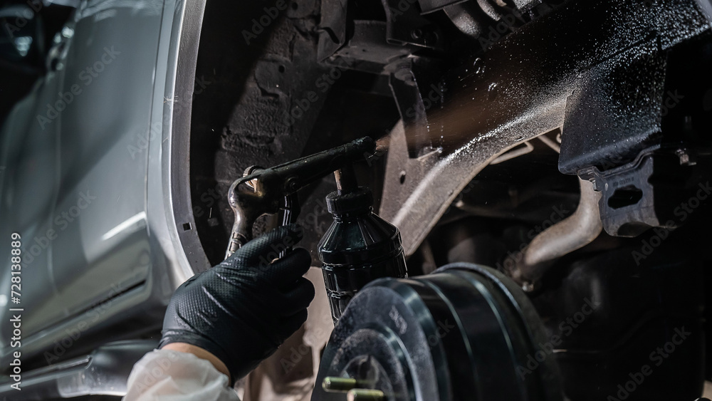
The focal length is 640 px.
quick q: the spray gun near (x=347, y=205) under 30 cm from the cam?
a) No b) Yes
a) No
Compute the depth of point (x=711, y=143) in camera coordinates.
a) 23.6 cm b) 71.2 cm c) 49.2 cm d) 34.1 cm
c) 49.2 cm
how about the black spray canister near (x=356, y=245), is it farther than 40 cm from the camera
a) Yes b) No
a) Yes
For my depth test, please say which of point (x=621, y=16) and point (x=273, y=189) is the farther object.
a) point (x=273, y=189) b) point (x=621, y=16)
a) point (x=273, y=189)
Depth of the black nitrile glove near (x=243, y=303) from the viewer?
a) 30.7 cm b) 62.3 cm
b) 62.3 cm
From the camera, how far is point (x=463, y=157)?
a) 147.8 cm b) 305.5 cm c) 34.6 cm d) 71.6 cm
d) 71.6 cm
